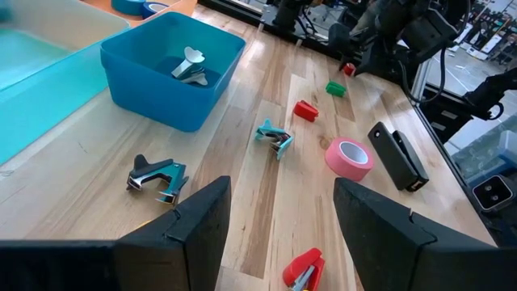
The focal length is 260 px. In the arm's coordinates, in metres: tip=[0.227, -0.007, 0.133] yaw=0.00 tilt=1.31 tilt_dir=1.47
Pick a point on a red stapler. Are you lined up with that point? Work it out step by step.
Red stapler: at (305, 111)
Where the gripper would land if it went straight down: below the picture
Error right in the picture: about 0.100 m
Error up in the picture: about 0.295 m
Picture right, in the arm's axes = (cos(yaw), sin(yaw)) = (cos(0.00), sin(0.00)) = (1.000, 0.000)
Picture up, in the arm's axes = (-sin(yaw), cos(yaw)) = (0.000, 1.000)
Move = error right * picture right + error up * picture up = 0.100 * (1.000, 0.000) + 0.295 * (0.000, 1.000) = (0.100, 0.295) m
New position = tip + move = (0.227, -0.007) + (0.100, 0.295) = (0.327, 0.288) m
Distance to move = sqrt(0.100^2 + 0.295^2) = 0.311 m
Lined up (within 0.02 m)? 0.311 >= 0.02, so no
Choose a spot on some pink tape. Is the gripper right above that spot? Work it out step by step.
Pink tape: at (349, 158)
Where the gripper would land if it went straight down: below the picture
Error right in the picture: about 0.146 m
Error up in the picture: about 0.190 m
Picture right, in the arm's axes = (cos(yaw), sin(yaw)) = (cos(0.00), sin(0.00)) = (1.000, 0.000)
Picture up, in the arm's axes = (-sin(yaw), cos(yaw)) = (0.000, 1.000)
Move = error right * picture right + error up * picture up = 0.146 * (1.000, 0.000) + 0.190 * (0.000, 1.000) = (0.146, 0.190) m
New position = tip + move = (0.227, -0.007) + (0.146, 0.190) = (0.373, 0.183) m
Distance to move = sqrt(0.146^2 + 0.190^2) = 0.240 m
Lined up (within 0.02 m)? 0.240 >= 0.02, so no
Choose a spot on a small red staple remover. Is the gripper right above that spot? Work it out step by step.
Small red staple remover: at (304, 270)
Where the gripper would land if it went straight down: below the picture
Error right in the picture: about 0.069 m
Error up in the picture: about 0.037 m
Picture right, in the arm's axes = (cos(yaw), sin(yaw)) = (cos(0.00), sin(0.00)) = (1.000, 0.000)
Picture up, in the arm's axes = (-sin(yaw), cos(yaw)) = (0.000, 1.000)
Move = error right * picture right + error up * picture up = 0.069 * (1.000, 0.000) + 0.037 * (0.000, 1.000) = (0.069, 0.037) m
New position = tip + move = (0.227, -0.007) + (0.069, 0.037) = (0.296, 0.030) m
Distance to move = sqrt(0.069^2 + 0.037^2) = 0.078 m
Lined up (within 0.02 m)? 0.078 >= 0.02, so no
